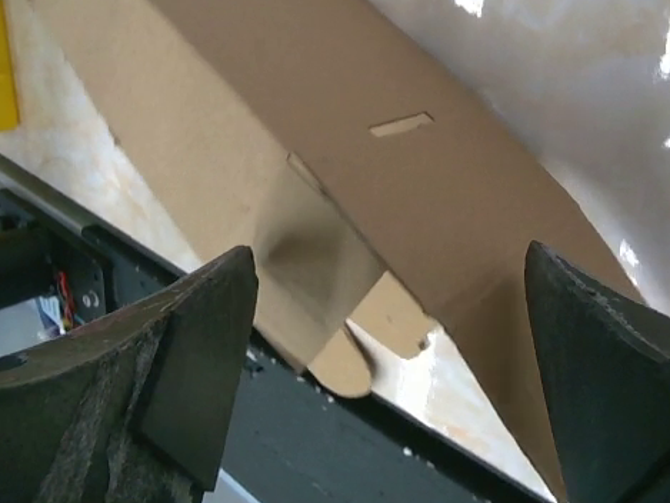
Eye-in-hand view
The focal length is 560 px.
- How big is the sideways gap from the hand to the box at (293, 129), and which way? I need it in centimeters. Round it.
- left by 3 centimeters
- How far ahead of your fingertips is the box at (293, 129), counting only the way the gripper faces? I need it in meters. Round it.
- 0.03 meters
